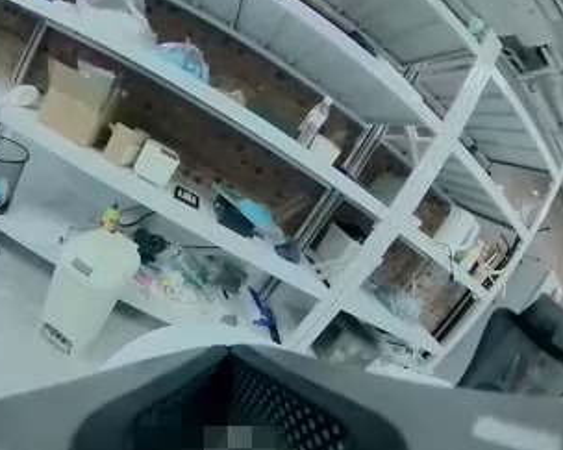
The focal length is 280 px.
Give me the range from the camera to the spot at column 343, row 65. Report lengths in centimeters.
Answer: About 100.1cm
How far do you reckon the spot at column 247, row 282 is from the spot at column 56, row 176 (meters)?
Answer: About 1.243m
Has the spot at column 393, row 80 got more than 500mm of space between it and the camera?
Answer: Yes
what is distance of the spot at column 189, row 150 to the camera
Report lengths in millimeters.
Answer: About 1403mm
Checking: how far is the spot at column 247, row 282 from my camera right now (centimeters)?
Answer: About 160.4cm
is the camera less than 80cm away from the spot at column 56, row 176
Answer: No
